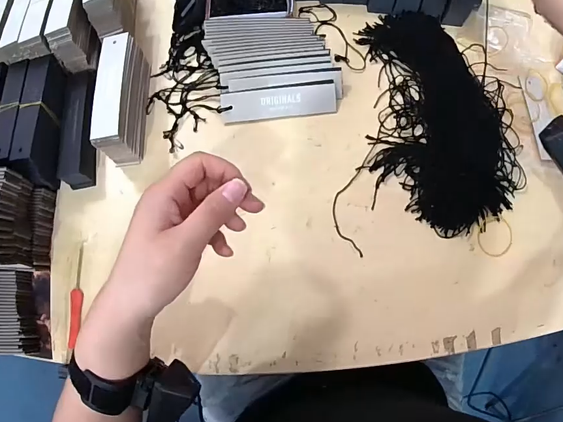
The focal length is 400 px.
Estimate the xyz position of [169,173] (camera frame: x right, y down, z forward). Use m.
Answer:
(-0.075, -0.024, 0.259)

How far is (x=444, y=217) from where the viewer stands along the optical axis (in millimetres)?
392

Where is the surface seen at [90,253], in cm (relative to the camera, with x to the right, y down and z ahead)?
(-20.7, 4.8, 39.6)

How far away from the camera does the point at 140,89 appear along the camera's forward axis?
0.417 m

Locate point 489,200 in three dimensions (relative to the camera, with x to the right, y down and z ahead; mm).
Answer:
(226, -9, 396)

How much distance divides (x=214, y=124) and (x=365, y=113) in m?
0.167

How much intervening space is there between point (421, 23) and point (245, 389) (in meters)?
0.533

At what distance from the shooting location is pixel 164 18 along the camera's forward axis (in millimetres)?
472

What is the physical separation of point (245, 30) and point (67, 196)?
0.280m

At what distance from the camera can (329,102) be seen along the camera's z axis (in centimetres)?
42.5

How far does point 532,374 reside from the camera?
1034 mm

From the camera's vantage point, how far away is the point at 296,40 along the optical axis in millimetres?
421

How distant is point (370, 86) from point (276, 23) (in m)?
0.135

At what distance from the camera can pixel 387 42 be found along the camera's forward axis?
453mm

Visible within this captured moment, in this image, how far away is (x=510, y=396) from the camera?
1037 mm

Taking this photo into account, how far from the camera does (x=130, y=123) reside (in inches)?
15.26

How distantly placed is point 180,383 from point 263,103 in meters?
0.291
